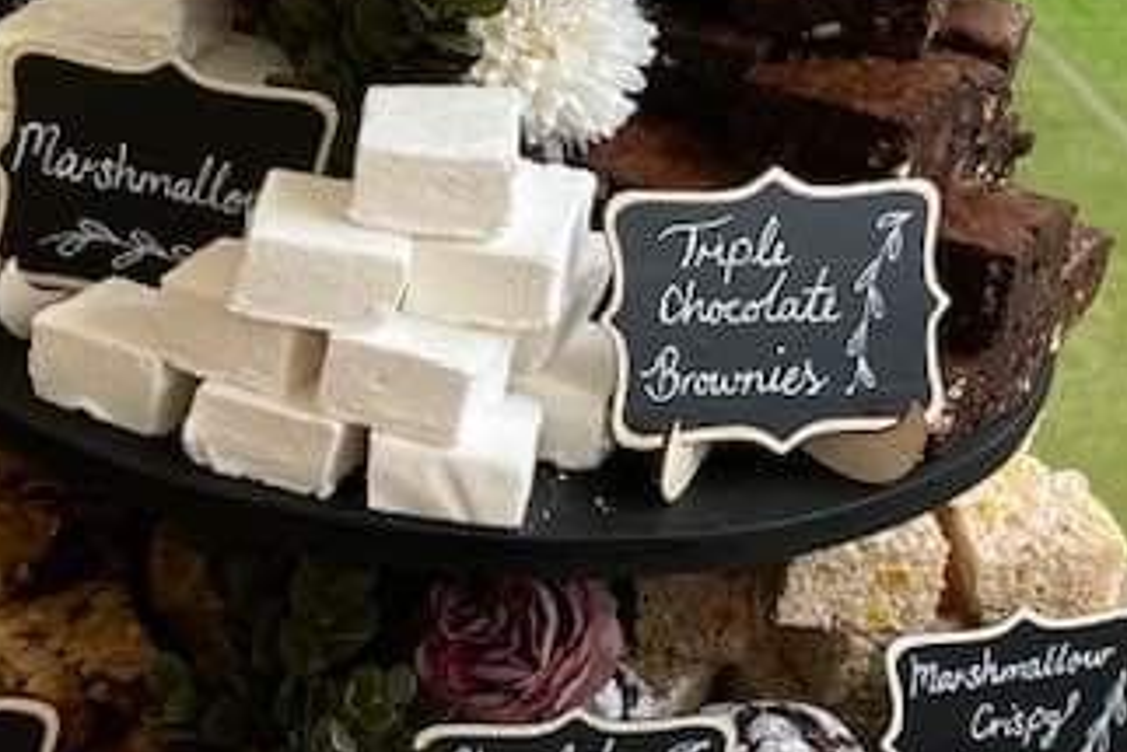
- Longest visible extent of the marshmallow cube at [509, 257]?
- 45 millimetres.
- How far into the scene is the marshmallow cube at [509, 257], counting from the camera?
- 837 millimetres.
